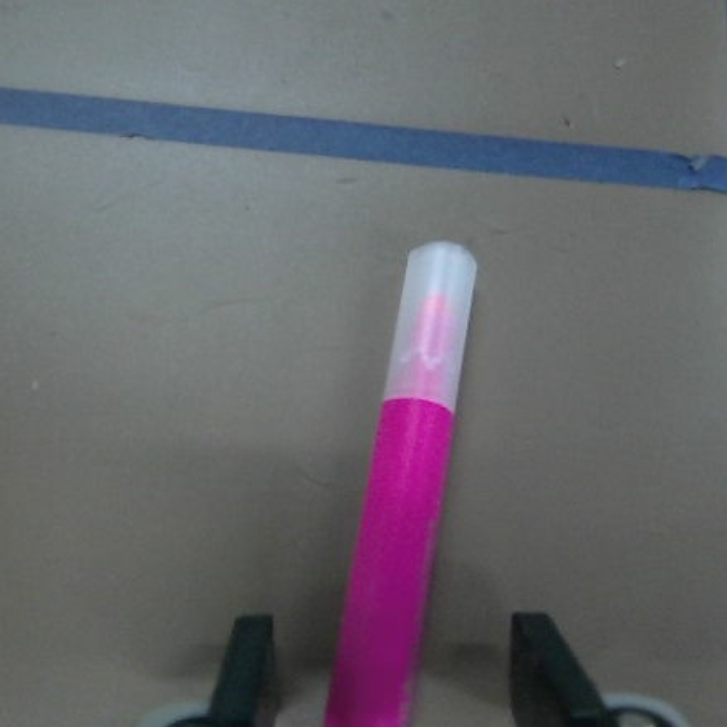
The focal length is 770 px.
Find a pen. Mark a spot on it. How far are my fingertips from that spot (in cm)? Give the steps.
Where the fingertips would meet: at (391, 659), depth ≈ 16.0 cm
Pen: at (370, 698), depth ≈ 14.3 cm
Forward = object depth - fingertip depth = 14.3 - 16.0 = -1.7 cm
Right of the fingertips ≈ -0.5 cm
Down from the fingertips ≈ 0.1 cm
Total distance = √(forward² + right² + down²) = √((-1.7)² + (-0.5)² + 0.1²) = 1.8 cm
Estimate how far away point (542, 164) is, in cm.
18.5
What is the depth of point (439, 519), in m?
0.16
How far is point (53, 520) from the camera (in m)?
0.16
